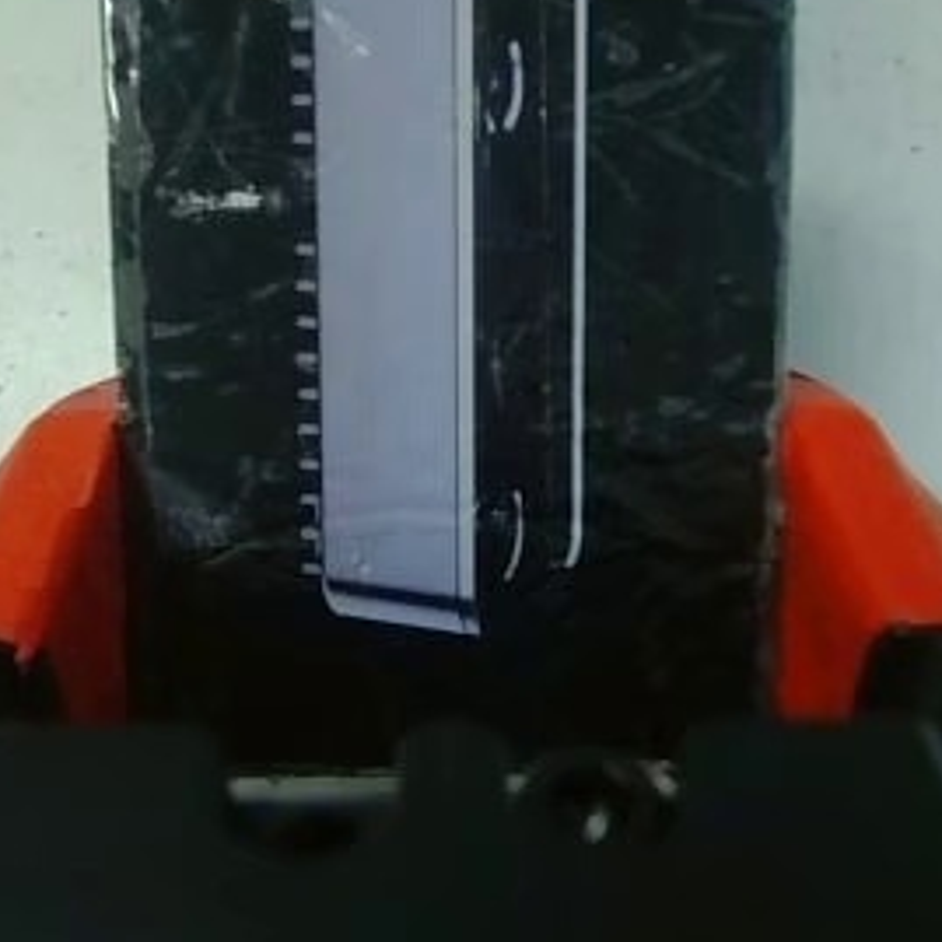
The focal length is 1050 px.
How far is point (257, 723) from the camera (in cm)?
10.0
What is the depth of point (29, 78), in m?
0.158
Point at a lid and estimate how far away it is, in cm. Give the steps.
Pixel: (453, 33)
Edge pixels: (113, 169), (786, 169)
Apparent size = 786 − 113 = 673 px
True size ≈ 6.1 cm
Distance = focal length × true size ÷ apparent size = 1050 × 6.1 ÷ 673 = 9.5 cm
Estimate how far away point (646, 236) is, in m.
0.094
